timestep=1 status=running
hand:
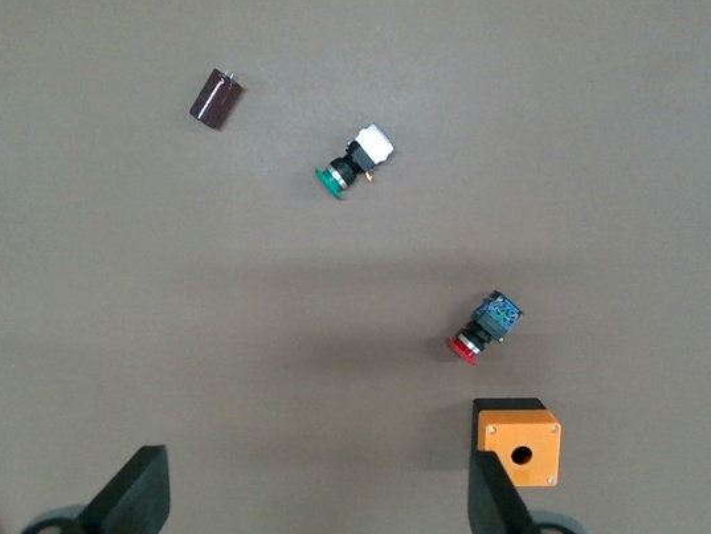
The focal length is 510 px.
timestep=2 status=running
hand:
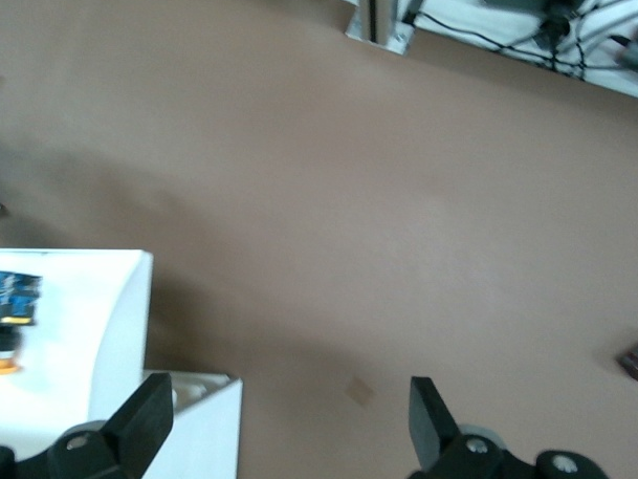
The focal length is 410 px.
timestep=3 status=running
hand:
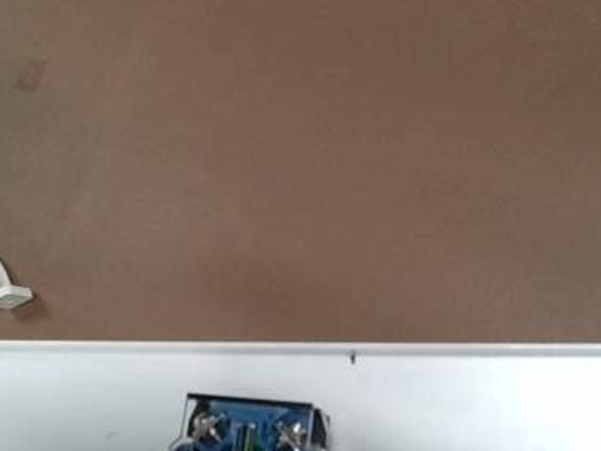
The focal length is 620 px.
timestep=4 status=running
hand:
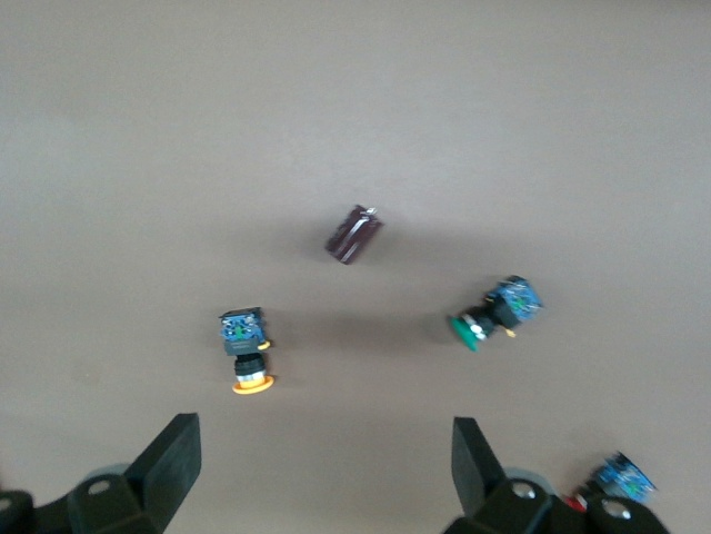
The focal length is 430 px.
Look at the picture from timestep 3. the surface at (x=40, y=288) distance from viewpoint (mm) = 450
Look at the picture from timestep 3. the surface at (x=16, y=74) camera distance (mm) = 521
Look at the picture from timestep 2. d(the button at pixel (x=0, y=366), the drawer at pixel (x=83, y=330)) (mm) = 76
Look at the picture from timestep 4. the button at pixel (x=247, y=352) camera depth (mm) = 405
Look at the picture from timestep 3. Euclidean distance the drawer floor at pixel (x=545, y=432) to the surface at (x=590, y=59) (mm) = 326
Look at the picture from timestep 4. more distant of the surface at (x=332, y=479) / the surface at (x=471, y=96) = surface at (x=332, y=479)
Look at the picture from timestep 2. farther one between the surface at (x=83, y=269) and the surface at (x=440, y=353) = surface at (x=440, y=353)
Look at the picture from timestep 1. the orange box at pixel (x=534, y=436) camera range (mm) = 519
